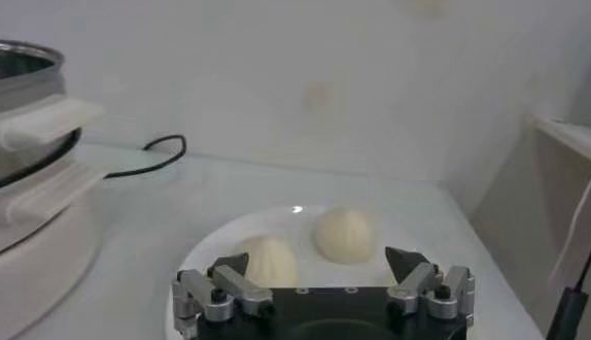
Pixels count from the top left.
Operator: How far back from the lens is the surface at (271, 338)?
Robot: 13.1 centimeters
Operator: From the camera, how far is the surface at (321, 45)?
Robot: 56.7 centimeters
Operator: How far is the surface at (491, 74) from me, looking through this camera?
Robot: 57.1 centimeters
